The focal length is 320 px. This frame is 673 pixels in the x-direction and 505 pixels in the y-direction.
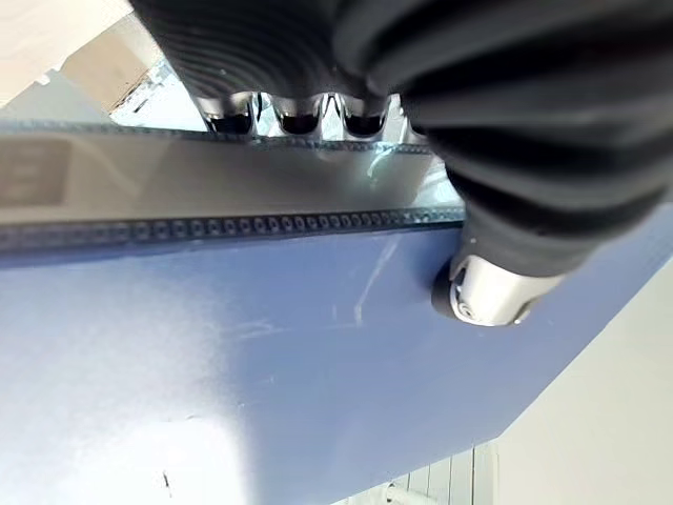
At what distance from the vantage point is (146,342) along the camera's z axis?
80 mm

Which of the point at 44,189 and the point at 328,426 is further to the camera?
the point at 328,426

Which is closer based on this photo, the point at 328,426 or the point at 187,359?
the point at 187,359

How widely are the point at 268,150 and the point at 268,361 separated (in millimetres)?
69

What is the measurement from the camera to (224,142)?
107mm

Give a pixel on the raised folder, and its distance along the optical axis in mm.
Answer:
(264, 400), 111 mm

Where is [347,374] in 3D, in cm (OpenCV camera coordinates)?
(0.1, 4.1, 11.8)

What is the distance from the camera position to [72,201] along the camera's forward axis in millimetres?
70

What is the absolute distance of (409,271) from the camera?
96 millimetres

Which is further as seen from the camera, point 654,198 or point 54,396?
point 54,396

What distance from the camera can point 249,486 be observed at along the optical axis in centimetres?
14.9

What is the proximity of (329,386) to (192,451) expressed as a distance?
0.176 ft

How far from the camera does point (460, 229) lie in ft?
0.302

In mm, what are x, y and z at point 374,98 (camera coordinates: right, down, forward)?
(9, -50, 99)

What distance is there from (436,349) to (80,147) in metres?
0.134

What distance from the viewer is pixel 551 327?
0.153 m

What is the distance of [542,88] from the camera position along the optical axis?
1.76 inches

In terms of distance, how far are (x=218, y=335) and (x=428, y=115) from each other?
7.3 cm
